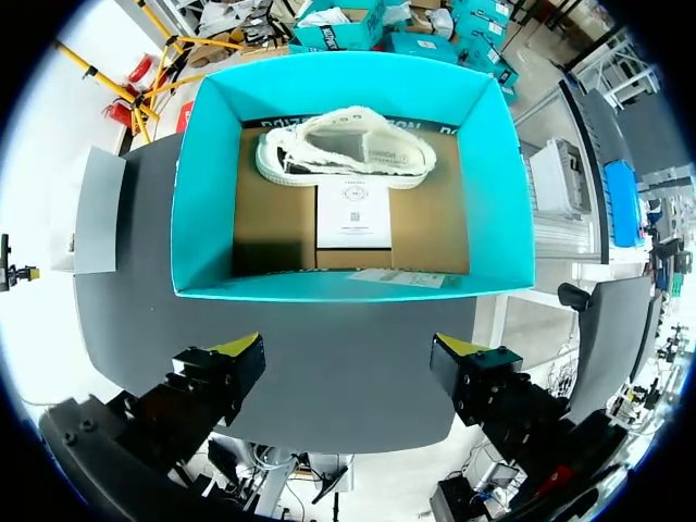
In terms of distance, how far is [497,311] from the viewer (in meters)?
1.085

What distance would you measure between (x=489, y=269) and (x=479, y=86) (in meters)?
0.267

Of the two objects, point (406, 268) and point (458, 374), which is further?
point (406, 268)

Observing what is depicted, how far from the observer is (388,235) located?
349 mm

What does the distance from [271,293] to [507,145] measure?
1.071ft

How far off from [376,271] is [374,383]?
0.652ft

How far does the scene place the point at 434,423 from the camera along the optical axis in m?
0.356

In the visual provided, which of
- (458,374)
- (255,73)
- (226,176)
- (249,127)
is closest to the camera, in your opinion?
(458,374)

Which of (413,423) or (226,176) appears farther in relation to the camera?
(413,423)

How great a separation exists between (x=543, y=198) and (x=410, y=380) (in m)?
1.179

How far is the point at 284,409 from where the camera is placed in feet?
1.144

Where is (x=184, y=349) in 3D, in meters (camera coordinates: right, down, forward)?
(-0.333, 0.182, 0.344)

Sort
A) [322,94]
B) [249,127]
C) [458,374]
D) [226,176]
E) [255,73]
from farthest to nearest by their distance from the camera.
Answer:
[249,127] > [226,176] > [322,94] > [255,73] > [458,374]

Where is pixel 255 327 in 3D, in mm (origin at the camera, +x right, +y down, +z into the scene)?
(-159, 115, 346)

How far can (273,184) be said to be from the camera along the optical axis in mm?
341

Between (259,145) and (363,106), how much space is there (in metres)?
0.168

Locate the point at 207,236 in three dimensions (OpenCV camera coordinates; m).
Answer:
(-0.189, -0.029, 0.260)

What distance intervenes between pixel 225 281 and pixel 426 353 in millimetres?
340

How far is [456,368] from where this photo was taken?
0.269ft

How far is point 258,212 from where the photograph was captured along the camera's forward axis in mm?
342

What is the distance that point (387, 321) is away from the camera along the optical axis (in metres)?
0.350

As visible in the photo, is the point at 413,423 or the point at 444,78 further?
the point at 413,423

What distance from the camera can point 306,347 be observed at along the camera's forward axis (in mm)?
348
